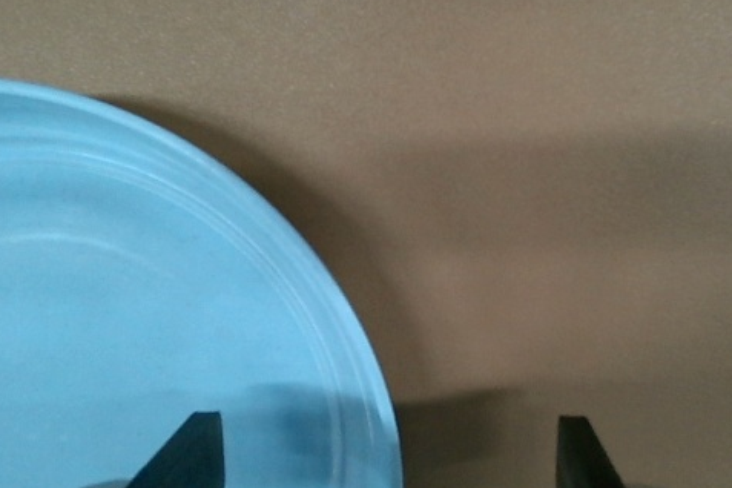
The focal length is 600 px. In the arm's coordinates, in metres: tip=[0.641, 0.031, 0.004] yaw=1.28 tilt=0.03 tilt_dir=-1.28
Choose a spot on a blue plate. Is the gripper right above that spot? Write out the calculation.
Blue plate: pixel (126, 290)
Spot straight below the gripper: (396, 431)
Error right in the image ≈ -0.073 m
Error up in the image ≈ 0.041 m
Image right, in the arm's axes = (cos(yaw), sin(yaw)) = (cos(1.28), sin(1.28)) = (0.287, 0.958)
Image up, in the arm's axes = (-sin(yaw), cos(yaw)) = (-0.958, 0.287)
Move = error right * image right + error up * image up = -0.073 * (0.287, 0.958) + 0.041 * (-0.958, 0.287) = (-0.060, -0.058) m
Goal = tip + move = (0.641, 0.031) + (-0.060, -0.058) = (0.581, -0.027) m
Length of the move = sqrt((-0.060)^2 + (-0.058)^2) = 0.083 m
Lined up (within 0.02 m)? 0.083 >= 0.02, so no
